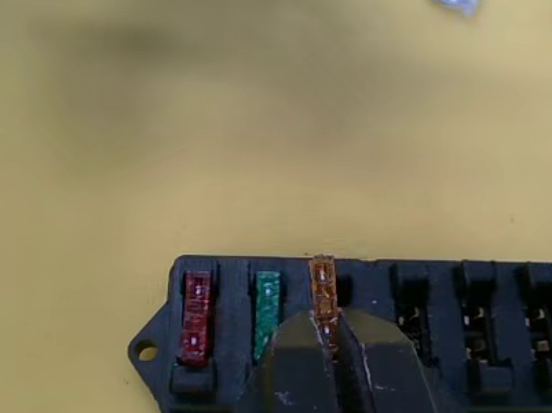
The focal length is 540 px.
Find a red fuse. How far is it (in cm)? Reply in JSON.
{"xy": [198, 282], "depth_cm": 12.1}
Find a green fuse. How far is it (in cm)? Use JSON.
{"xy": [269, 288], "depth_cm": 12.2}
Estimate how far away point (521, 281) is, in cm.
12.6
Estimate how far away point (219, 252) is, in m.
0.155
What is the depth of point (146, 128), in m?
0.168
